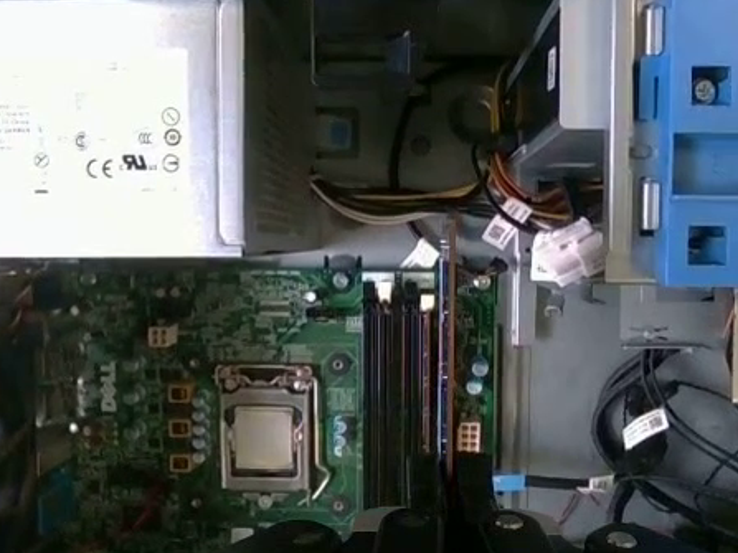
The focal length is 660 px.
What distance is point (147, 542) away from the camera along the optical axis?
1.151 ft

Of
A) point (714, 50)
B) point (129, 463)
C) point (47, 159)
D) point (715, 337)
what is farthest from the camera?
point (129, 463)

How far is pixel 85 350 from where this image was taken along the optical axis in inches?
13.67

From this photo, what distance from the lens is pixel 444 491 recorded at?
0.468ft

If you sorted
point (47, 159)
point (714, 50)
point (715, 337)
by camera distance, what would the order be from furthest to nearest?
point (715, 337) > point (47, 159) > point (714, 50)

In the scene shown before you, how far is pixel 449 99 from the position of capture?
33.7 centimetres

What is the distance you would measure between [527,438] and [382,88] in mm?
202

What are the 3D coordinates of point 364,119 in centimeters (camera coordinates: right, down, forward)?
(-0.2, -8.2, 34.0)

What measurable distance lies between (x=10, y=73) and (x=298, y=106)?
11.9cm

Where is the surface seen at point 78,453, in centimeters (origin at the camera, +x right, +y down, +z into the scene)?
(-15.4, 9.4, 35.1)

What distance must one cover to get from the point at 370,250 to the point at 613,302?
5.24 inches

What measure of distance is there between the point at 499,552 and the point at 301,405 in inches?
9.48

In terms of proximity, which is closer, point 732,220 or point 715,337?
point 732,220

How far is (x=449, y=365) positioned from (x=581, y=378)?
7.9 centimetres

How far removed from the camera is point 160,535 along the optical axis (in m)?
0.350

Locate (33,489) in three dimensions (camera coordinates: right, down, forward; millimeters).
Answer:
(-153, 97, 302)

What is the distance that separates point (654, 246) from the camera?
0.182m

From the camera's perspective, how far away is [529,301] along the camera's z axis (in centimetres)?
33.4

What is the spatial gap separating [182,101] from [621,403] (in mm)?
270

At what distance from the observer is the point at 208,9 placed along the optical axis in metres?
0.191

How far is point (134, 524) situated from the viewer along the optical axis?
350mm

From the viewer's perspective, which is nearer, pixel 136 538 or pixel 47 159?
pixel 47 159

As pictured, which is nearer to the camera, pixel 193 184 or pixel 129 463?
pixel 193 184
